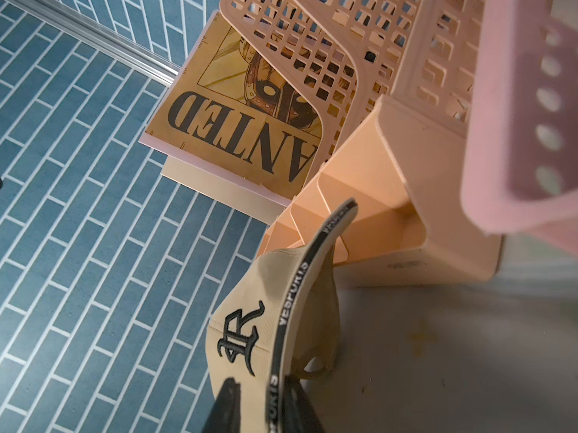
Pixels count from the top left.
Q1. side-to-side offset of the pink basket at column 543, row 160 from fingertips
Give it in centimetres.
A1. right: 7.4

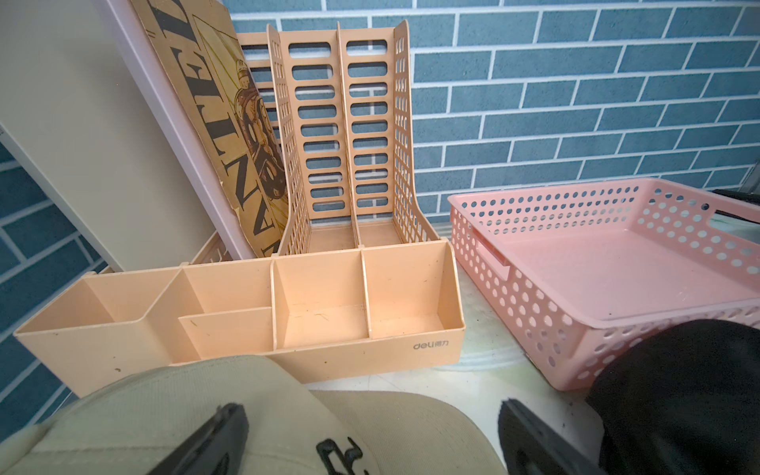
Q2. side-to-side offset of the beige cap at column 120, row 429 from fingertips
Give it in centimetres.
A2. left: 8.7

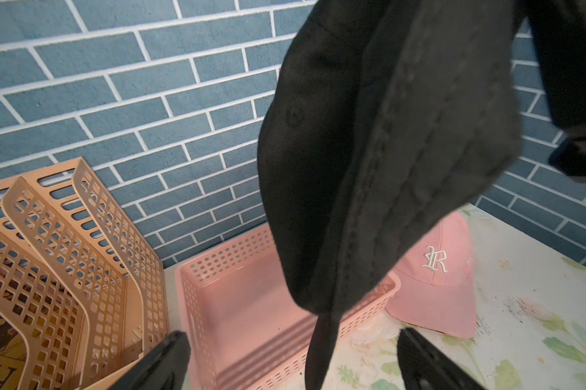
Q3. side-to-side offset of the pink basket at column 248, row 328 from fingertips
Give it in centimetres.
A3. left: 8.3

